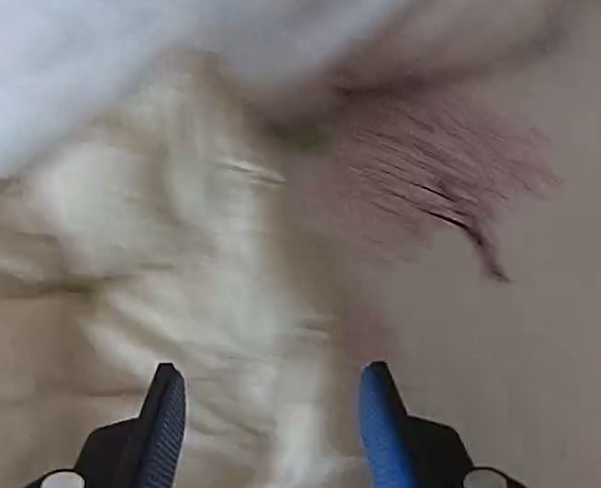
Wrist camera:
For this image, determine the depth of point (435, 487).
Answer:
The depth is 80 mm.
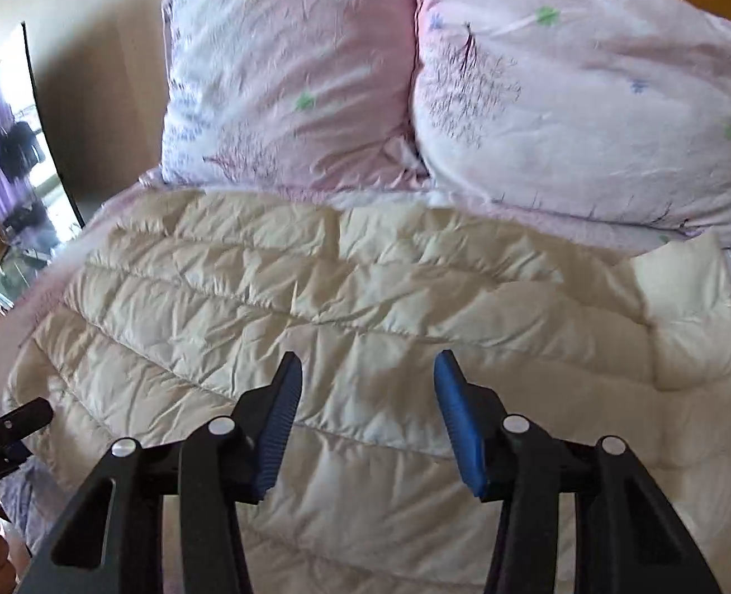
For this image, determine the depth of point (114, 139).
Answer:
The depth is 617 mm.
